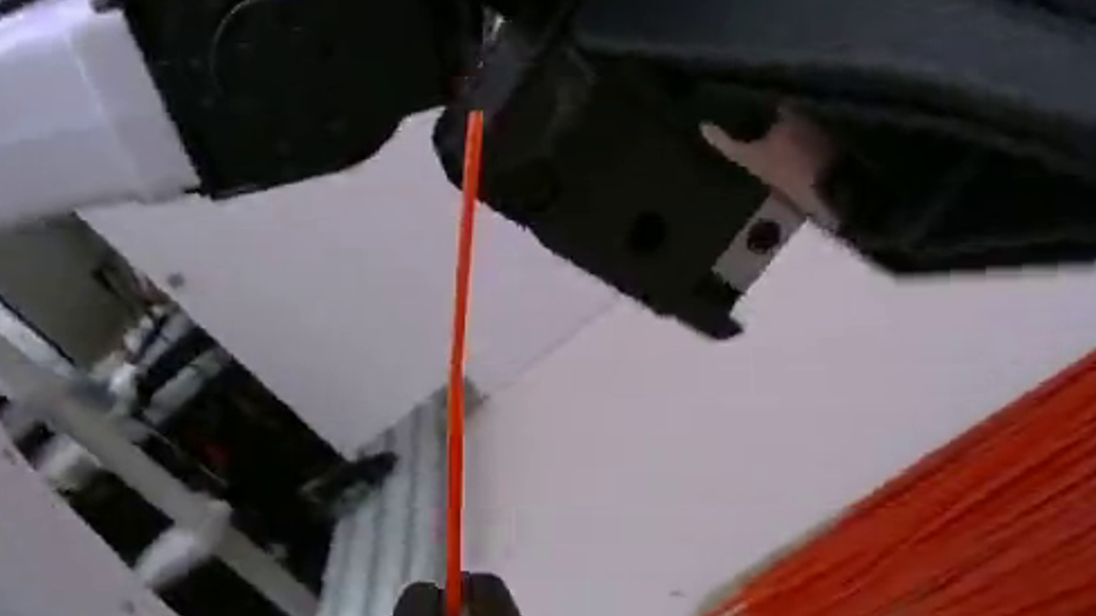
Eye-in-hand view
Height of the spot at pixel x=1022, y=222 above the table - 11 inches
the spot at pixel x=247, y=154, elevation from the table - 14 inches
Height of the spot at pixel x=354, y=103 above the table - 13 inches
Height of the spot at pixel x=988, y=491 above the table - 0 inches
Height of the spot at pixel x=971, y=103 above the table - 12 inches
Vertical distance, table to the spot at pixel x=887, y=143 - 12 inches
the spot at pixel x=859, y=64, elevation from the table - 13 inches
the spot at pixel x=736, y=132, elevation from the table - 12 inches
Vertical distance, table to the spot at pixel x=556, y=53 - 13 inches
